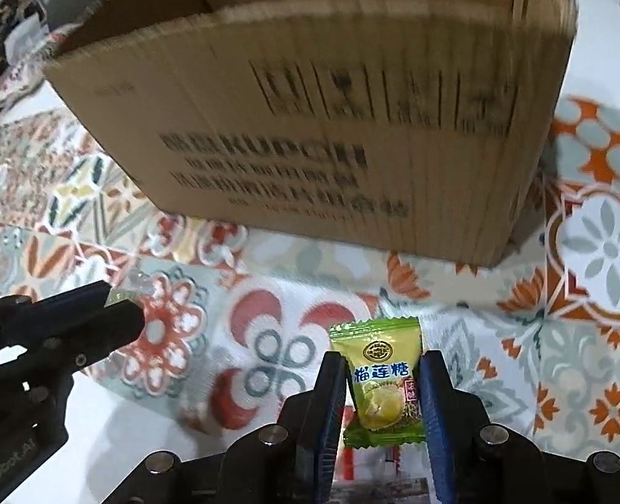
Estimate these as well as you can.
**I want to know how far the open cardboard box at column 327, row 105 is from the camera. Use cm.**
12.0 cm

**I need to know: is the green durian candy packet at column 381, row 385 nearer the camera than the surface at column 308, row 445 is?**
No

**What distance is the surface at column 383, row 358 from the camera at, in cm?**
11.7 cm

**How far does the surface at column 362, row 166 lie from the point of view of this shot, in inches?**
5.7 in

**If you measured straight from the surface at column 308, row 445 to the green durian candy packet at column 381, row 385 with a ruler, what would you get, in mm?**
41 mm

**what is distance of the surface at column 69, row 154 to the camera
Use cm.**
37.8 cm

